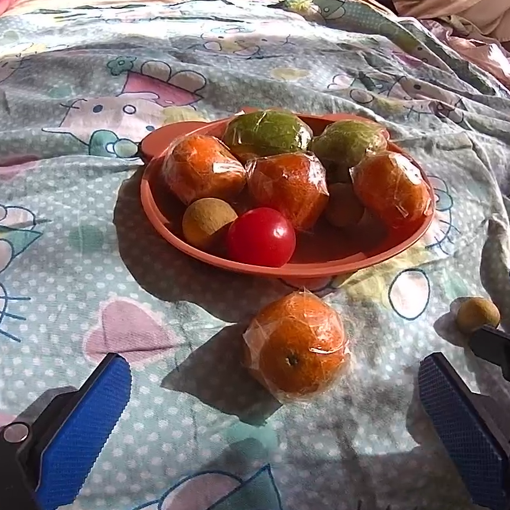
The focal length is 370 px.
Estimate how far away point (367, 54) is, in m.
0.33
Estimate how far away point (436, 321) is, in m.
0.18
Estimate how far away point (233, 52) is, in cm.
30.5
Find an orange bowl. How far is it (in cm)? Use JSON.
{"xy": [326, 252], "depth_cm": 18.2}
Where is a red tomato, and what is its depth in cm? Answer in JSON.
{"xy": [260, 236], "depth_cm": 15.1}
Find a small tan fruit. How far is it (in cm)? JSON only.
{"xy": [205, 223], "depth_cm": 15.8}
